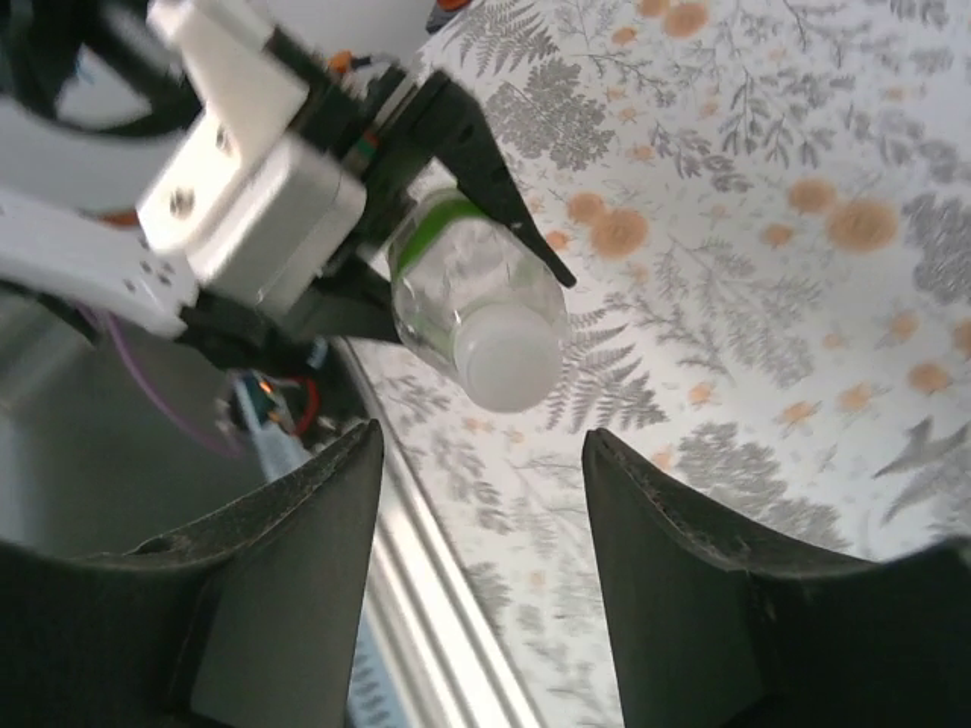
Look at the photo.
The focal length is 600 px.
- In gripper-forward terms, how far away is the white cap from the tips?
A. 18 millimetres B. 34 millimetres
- B
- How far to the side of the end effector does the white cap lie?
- Right by 7 millimetres.
